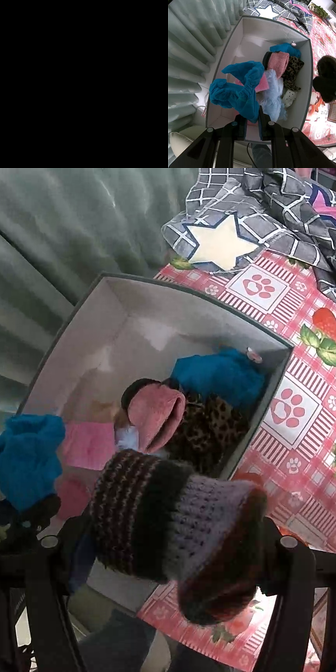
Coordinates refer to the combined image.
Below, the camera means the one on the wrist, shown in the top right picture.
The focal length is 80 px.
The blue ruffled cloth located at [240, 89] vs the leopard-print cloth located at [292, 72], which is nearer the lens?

The blue ruffled cloth.

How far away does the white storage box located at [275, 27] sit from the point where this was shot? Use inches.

About 6.9 inches.

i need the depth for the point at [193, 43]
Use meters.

About 0.380 meters.

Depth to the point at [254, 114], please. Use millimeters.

About 82 millimeters.

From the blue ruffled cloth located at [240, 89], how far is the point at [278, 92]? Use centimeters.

About 11.6 centimeters.

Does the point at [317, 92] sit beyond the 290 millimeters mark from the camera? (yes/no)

No.

